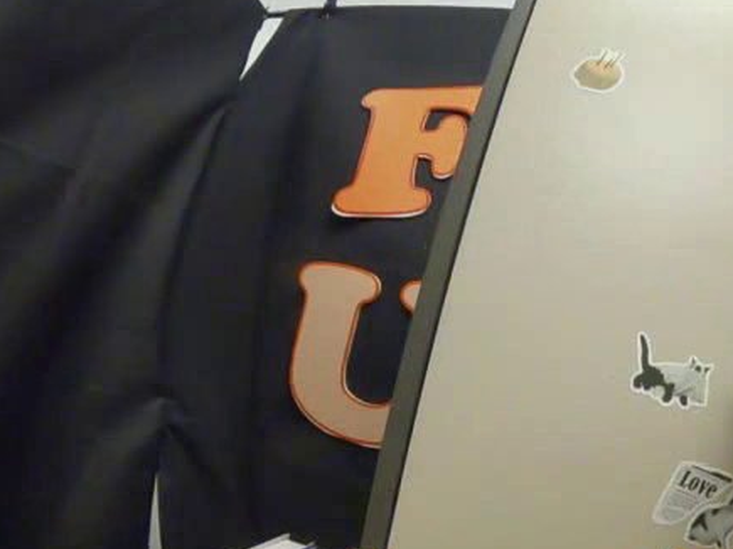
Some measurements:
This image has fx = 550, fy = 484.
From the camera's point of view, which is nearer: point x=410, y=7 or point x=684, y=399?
Point x=684, y=399, it seems.
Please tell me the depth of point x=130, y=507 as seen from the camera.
The camera is 778 millimetres from point x=130, y=507.
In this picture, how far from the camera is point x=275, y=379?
The depth is 887 millimetres.
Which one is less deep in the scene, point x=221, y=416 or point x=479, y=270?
Going with point x=479, y=270.
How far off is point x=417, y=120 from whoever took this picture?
It's roughly 910 millimetres from the lens.
